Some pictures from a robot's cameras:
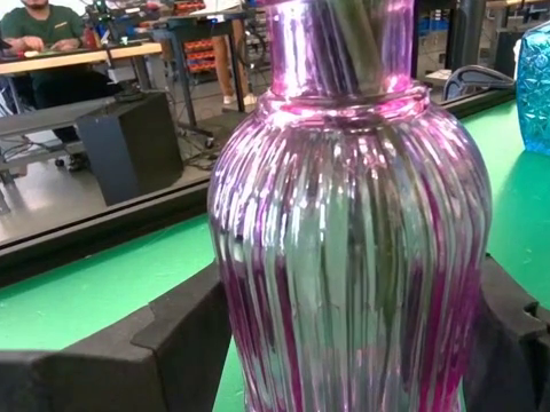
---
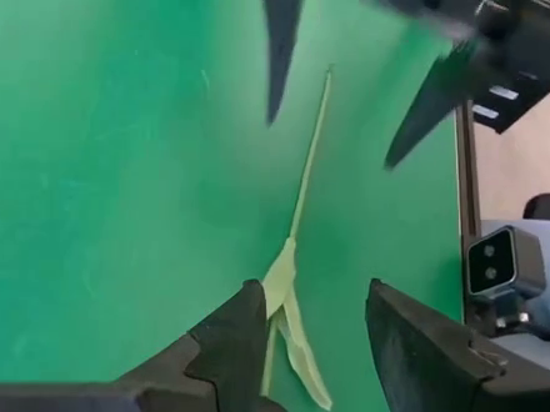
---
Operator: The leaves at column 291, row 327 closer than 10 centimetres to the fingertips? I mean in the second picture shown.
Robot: no
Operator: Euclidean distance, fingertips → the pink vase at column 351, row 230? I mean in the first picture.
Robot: 4.6 centimetres
